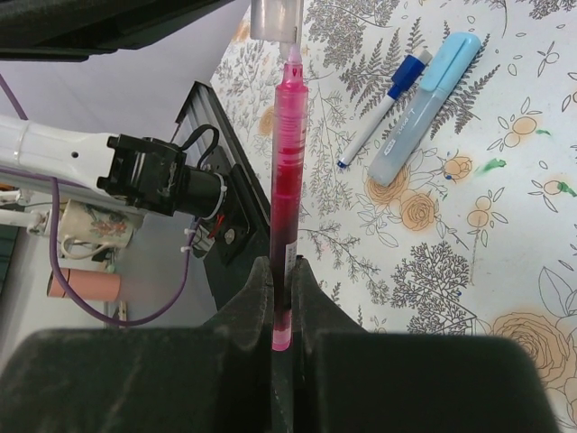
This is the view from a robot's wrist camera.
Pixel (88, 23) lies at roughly 8.7 cm from the camera.
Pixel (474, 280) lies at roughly 21.2 cm from the camera.
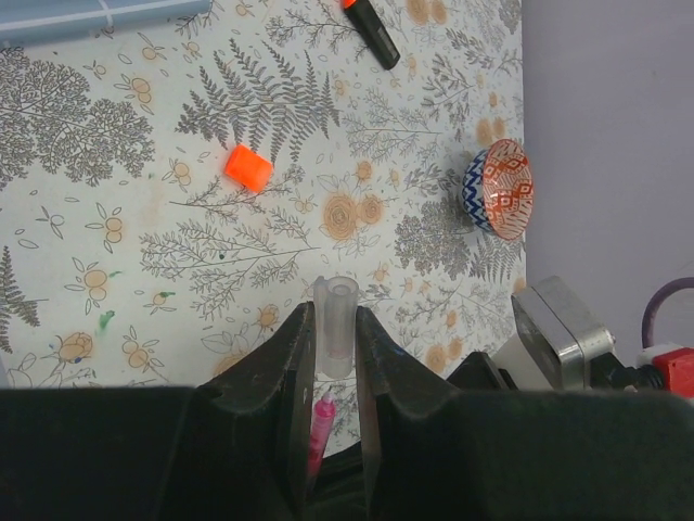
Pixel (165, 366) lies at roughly 30.0 cm from the camera.
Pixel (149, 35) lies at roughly 28.7 cm from the camera.
